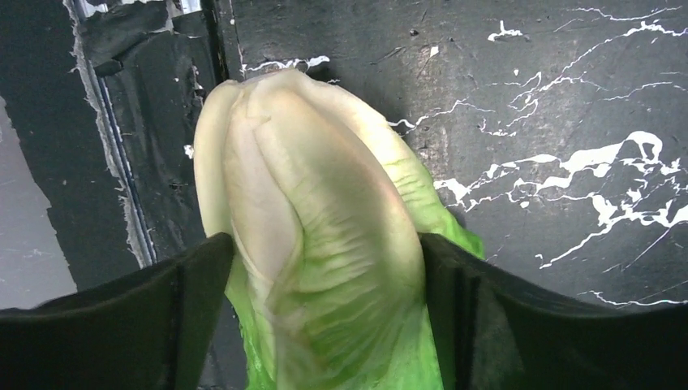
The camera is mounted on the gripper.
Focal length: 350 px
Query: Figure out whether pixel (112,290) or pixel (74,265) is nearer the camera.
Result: pixel (112,290)
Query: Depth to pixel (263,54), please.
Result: 17.7 centimetres
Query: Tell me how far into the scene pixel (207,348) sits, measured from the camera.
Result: 9.0 centimetres
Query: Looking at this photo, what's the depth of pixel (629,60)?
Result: 17.2 centimetres
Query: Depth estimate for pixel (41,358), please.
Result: 4.7 centimetres
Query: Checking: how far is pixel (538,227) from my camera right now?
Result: 20.2 centimetres
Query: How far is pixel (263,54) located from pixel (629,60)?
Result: 18.2 centimetres
